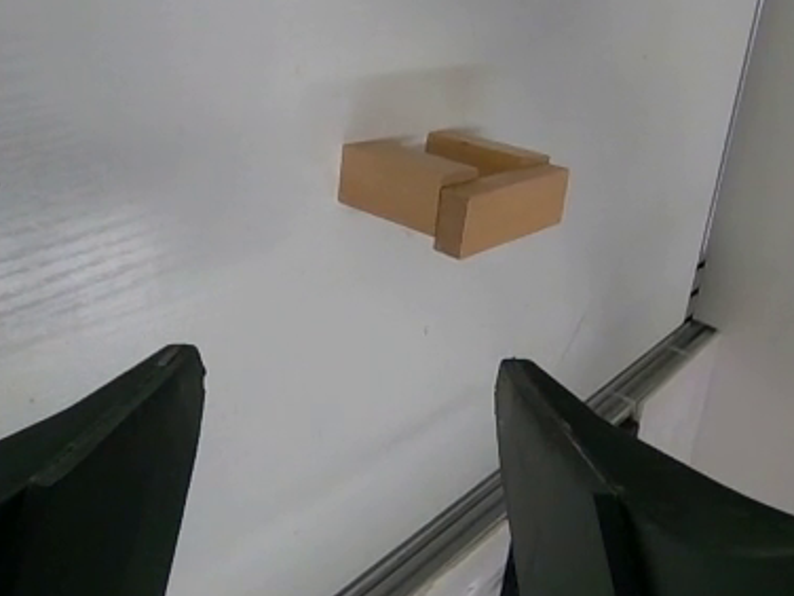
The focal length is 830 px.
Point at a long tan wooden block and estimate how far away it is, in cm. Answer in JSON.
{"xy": [497, 210], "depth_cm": 31.8}
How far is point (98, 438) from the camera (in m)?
0.100
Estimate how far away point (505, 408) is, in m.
0.133
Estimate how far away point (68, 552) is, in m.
0.089
